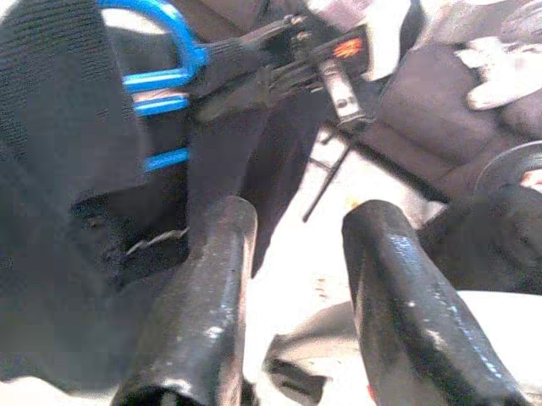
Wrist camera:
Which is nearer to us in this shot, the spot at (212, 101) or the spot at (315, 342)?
the spot at (212, 101)

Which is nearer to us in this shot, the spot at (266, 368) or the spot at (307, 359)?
the spot at (307, 359)

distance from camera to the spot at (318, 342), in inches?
15.1 in

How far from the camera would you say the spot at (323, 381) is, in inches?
15.9 in

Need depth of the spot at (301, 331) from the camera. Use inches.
16.7 in

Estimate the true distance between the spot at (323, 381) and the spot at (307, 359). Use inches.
1.3 in

